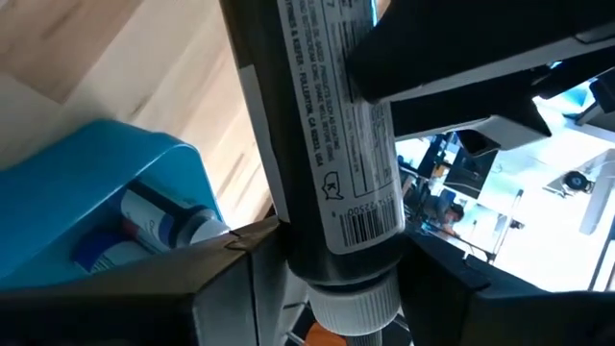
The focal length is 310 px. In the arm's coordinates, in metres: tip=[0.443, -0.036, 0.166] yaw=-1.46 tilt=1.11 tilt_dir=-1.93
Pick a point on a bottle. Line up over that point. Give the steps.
Bottle: pixel (106, 250)
Spot straight below the gripper: (56, 97)
Error right in the image: about -0.034 m (as if seen from straight overhead; perspective puts the point's pixel right of the landing spot)
Error up in the image: about -0.088 m
Image right, in the arm's axes = (cos(yaw), sin(yaw)) = (cos(-1.46), sin(-1.46)) = (0.111, -0.994)
Image up, in the arm's axes = (-sin(yaw), cos(yaw)) = (0.994, 0.111)
Move = error right * image right + error up * image up = -0.034 * (0.111, -0.994) + (-0.088) * (0.994, 0.111) = (-0.091, 0.024) m
Target = tip + move = (0.443, -0.036) + (-0.091, 0.024) = (0.352, -0.012) m
Distance to move = sqrt((-0.091)^2 + 0.024^2) = 0.094 m
Lined up to begin with (within 0.02 m)? 0.094 >= 0.02, so no
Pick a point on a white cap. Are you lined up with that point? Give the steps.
White cap: pixel (357, 312)
Spot straight below the gripper: (56, 97)
Error right in the image: about -0.027 m (as if seen from straight overhead; perspective puts the point's pixel right of the landing spot)
Error up in the image: about 0.005 m (as if seen from straight overhead; perspective puts the point's pixel below the landing spot)
Image right, in the arm's axes = (cos(yaw), sin(yaw)) = (cos(-1.46), sin(-1.46)) = (0.111, -0.994)
Image up, in the arm's axes = (-sin(yaw), cos(yaw)) = (0.994, 0.111)
Move = error right * image right + error up * image up = -0.027 * (0.111, -0.994) + 0.005 * (0.994, 0.111) = (0.002, 0.027) m
Target = tip + move = (0.443, -0.036) + (0.002, 0.027) = (0.445, -0.009) m
Distance to move = sqrt(0.002^2 + 0.027^2) = 0.027 m
Lined up (within 0.02 m)? 0.027 >= 0.02, so no
